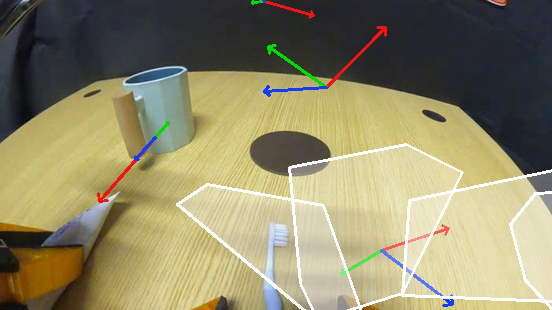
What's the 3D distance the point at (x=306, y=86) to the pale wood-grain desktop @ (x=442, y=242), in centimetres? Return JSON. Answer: {"answer_cm": 40.8}
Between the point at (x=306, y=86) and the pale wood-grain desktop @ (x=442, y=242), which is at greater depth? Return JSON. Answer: {"answer": "point at (x=306, y=86)"}
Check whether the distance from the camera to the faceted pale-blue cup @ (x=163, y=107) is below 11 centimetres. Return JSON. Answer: {"answer": false}
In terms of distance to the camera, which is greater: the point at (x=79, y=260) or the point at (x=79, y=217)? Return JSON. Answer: {"answer": "point at (x=79, y=217)"}
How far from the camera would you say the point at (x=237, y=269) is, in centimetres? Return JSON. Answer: {"answer_cm": 15.5}
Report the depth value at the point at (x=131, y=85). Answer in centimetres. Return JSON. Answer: {"answer_cm": 21.7}
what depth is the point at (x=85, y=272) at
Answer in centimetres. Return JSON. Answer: {"answer_cm": 13.5}
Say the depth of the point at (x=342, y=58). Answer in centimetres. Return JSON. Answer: {"answer_cm": 52.4}
